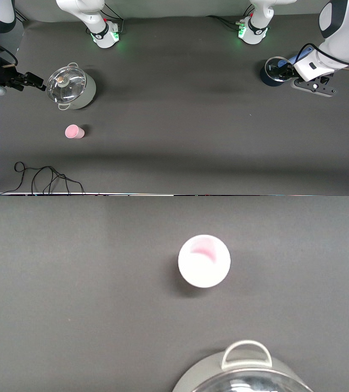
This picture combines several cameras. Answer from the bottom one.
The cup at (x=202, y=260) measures 83 millimeters across.
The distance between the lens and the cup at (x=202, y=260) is 553 millimeters.
